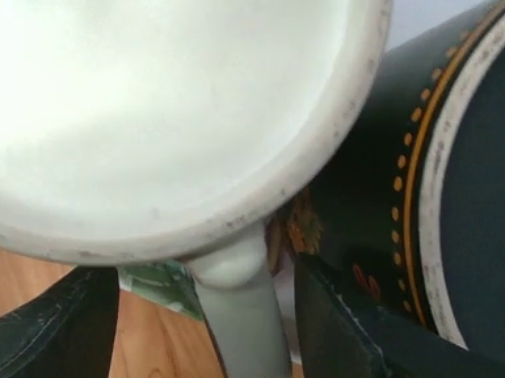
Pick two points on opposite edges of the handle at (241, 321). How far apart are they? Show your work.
Physical span ≈ 1.5 cm
Edge pixels: (208, 333), (278, 309)
Span in the image = √((278 − 208)² + (333 − 309)²) = 74 px
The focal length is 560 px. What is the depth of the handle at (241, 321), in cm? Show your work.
Distance = focal length × physical span / span in the image = 560 × 1.5 / 74 = 11.4 cm
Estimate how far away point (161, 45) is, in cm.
9.4
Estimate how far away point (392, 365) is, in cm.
7.8
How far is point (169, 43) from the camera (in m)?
0.09
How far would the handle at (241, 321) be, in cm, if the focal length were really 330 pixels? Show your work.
Distance = focal length × physical span / span in the image = 330 × 1.5 / 74 = 6.7 cm
